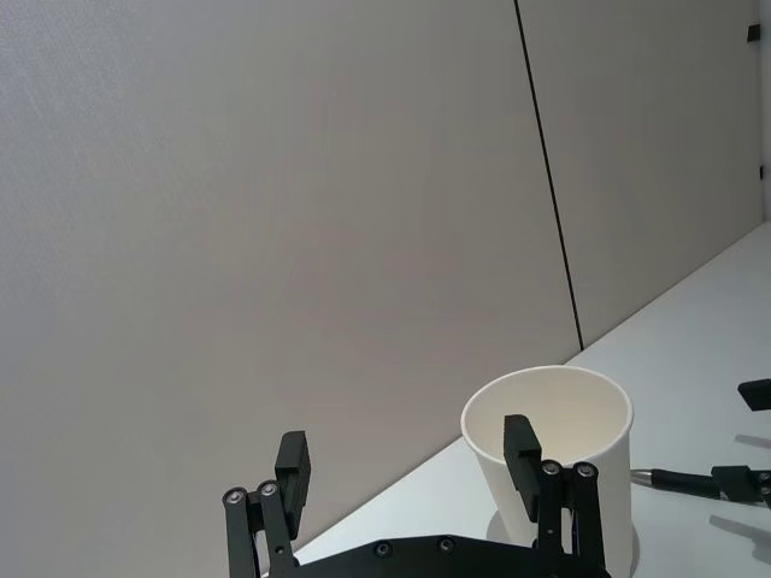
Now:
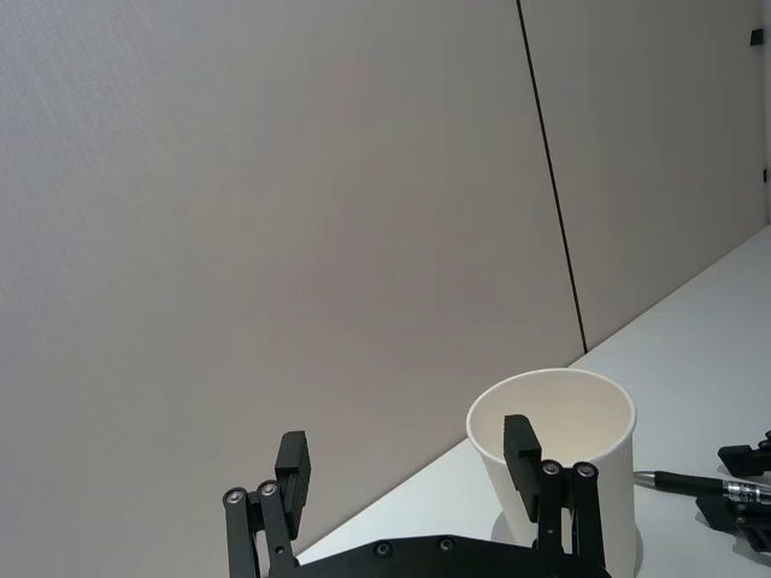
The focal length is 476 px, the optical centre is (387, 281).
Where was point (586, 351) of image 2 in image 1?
[582, 348]
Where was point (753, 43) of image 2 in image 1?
[750, 40]
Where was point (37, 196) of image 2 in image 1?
[23, 190]
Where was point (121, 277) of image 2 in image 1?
[110, 273]
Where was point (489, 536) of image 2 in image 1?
[485, 535]
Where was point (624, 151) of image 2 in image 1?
[621, 147]
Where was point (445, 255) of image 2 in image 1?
[440, 252]
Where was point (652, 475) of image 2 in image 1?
[649, 473]
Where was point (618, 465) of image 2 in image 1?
[616, 463]
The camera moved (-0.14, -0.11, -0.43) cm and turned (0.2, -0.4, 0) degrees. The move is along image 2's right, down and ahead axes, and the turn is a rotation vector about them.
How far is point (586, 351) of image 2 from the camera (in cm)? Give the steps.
Same point in image 1: (582, 348)
Lens distortion: small
With the camera's turn undone = (582, 348) rotated by (-0.2, 0.4, 0) degrees = (586, 350)
Disparity in y = 350 − 351 = -1 px, too small to triangulate
Estimated depth ≈ 52.0 cm
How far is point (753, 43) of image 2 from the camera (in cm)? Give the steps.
Same point in image 1: (750, 40)
Lens distortion: small
With the camera's turn undone = (750, 40) rotated by (-0.2, 0.4, 0) degrees = (755, 41)
Disparity in x = 755 − 753 = 2 px, too small to triangulate
Estimated depth ≈ 59.3 cm
